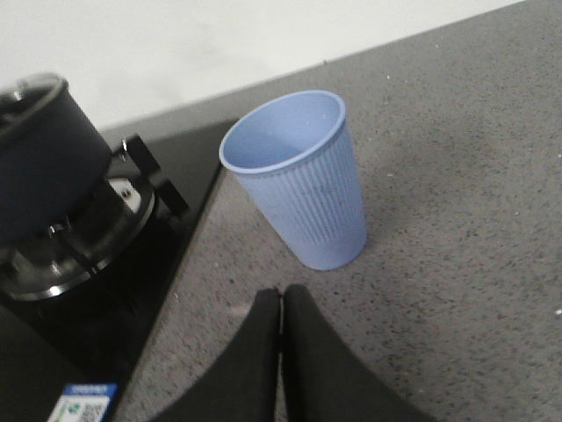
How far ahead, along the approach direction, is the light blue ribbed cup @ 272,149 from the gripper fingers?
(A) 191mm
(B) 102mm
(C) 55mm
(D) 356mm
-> (A)
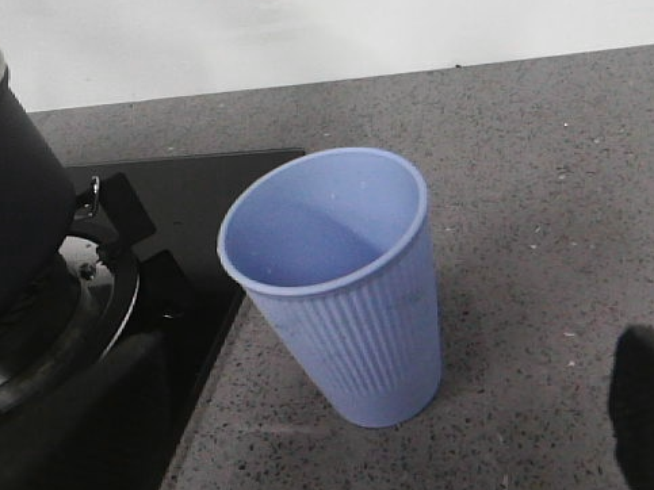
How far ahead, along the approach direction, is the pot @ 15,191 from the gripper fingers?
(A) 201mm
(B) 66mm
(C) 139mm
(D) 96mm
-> (A)
